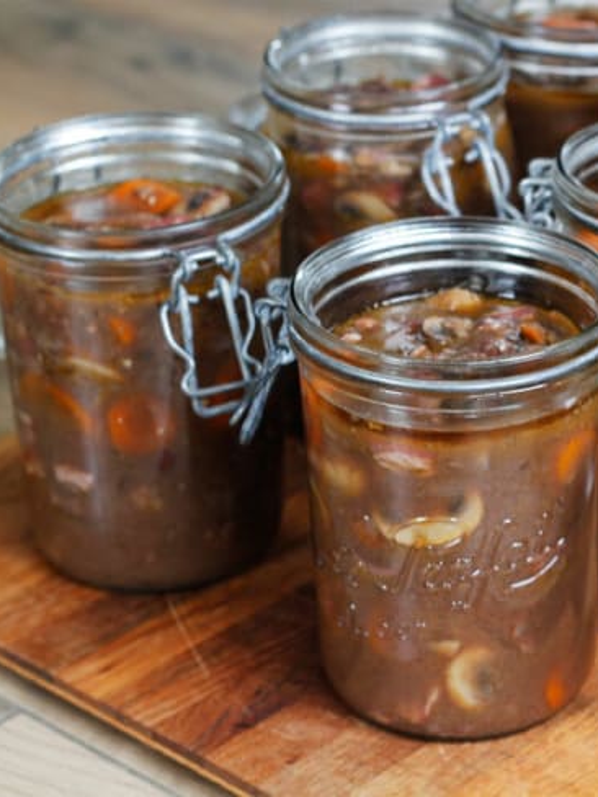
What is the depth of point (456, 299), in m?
0.921
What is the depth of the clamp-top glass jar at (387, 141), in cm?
101.6
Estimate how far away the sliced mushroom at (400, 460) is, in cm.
85.6
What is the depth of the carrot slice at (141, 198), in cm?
98.5
